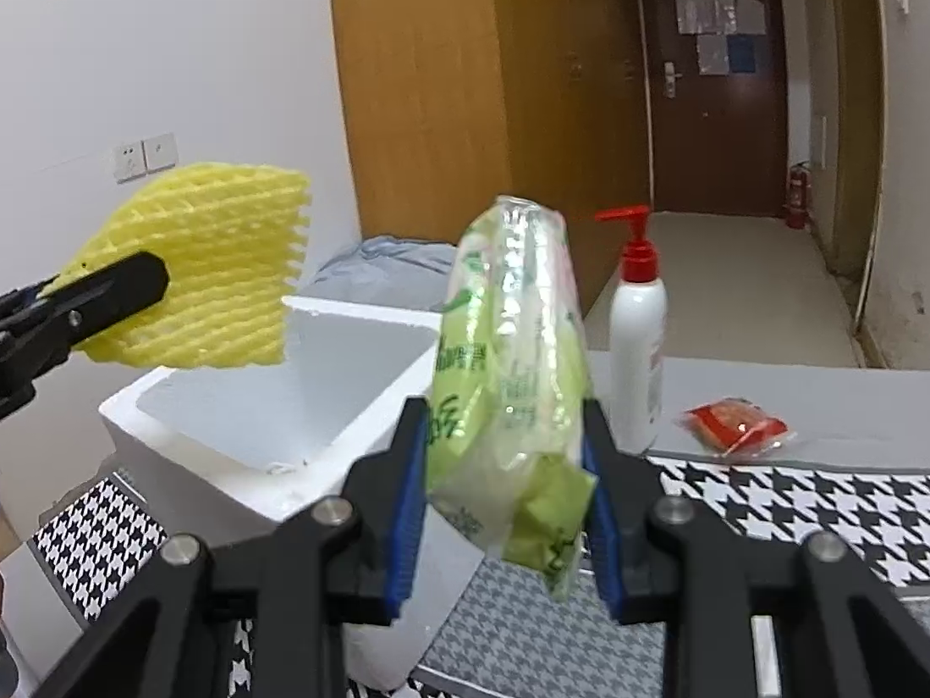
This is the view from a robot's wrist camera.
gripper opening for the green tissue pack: 33 mm
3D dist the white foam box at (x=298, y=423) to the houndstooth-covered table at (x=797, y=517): 384 mm
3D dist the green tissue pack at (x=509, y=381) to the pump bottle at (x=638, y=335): 277 mm
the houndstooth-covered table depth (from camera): 305 mm
